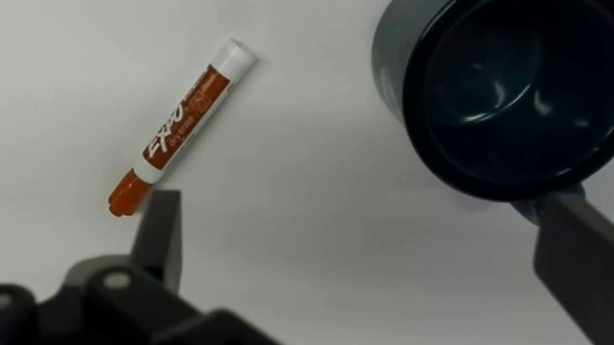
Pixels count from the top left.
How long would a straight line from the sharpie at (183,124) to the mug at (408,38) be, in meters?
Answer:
I'd say 0.127 m.
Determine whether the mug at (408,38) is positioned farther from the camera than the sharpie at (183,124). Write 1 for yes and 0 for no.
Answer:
0
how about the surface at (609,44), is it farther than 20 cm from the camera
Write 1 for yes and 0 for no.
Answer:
1
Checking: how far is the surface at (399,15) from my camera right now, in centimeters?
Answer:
The depth is 32.5 cm.
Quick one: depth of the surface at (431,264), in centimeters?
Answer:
It's roughly 41.7 cm from the lens.
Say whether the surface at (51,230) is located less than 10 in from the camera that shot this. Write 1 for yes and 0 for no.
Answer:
0
